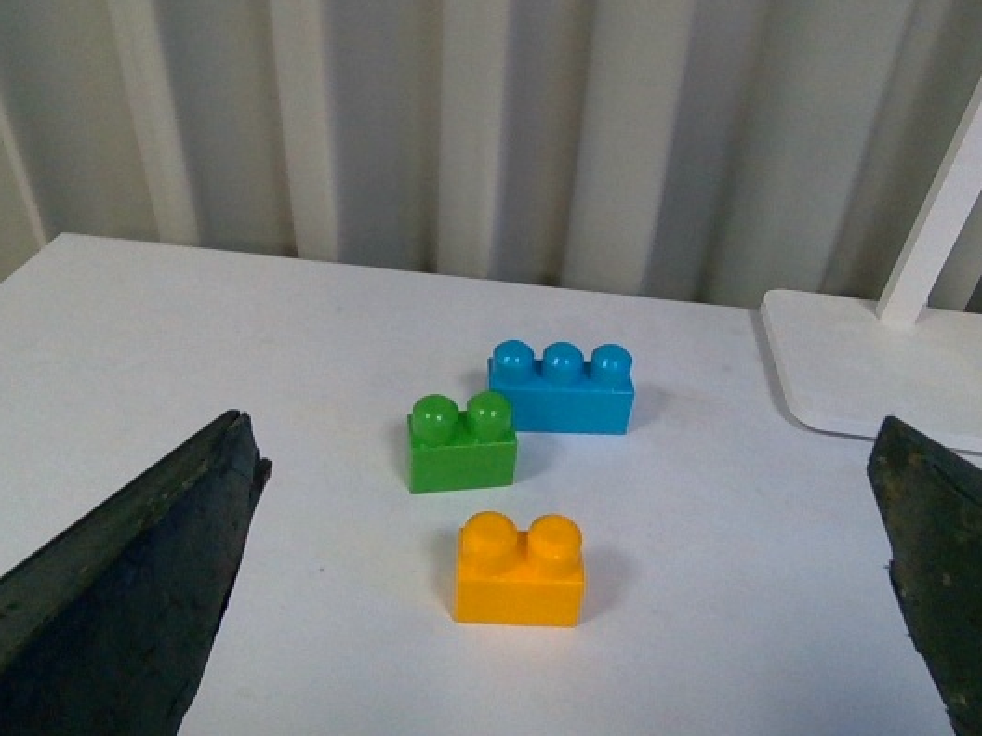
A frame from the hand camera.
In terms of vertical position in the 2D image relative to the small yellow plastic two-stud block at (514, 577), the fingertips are further up.
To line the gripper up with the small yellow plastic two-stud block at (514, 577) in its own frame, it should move 0.01 meters right and 0.23 meters down.
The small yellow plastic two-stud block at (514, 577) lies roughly 0.28 meters from the fingertips.
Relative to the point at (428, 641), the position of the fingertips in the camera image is higher.
